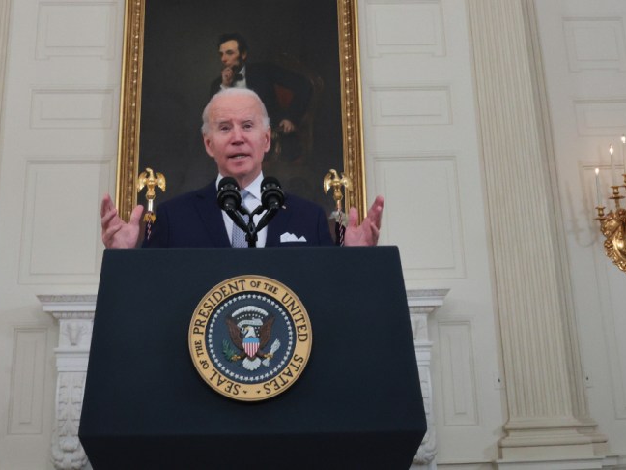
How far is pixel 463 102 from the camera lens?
17.7 feet

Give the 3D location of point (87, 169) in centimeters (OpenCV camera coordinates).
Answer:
(-155, -45, 507)

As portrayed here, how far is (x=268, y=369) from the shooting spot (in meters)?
1.68

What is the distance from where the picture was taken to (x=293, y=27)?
17.8ft

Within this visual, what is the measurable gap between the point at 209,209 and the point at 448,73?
2.97 metres

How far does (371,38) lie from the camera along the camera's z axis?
18.0 ft

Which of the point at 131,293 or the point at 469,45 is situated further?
the point at 469,45

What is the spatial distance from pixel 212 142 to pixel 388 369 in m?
1.68

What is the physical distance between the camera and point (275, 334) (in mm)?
1712

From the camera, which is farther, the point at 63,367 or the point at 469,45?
the point at 469,45

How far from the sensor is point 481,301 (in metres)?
5.00

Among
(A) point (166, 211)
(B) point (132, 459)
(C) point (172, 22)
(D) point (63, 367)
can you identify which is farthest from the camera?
(C) point (172, 22)

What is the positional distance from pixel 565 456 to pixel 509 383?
21.1 inches

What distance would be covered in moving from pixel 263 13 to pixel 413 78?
120cm

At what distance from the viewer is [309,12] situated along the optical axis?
5475mm

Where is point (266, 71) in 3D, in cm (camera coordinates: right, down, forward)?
(-34, -117, 533)

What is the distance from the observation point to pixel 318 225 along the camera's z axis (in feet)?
10.1

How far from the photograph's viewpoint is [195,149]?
202 inches

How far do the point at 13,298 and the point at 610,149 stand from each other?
4235 mm

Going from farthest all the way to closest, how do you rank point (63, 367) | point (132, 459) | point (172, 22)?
point (172, 22)
point (63, 367)
point (132, 459)

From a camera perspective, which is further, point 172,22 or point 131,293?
point 172,22

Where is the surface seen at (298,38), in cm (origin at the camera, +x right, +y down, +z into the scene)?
(-10, -142, 541)

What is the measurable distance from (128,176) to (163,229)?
2153 millimetres
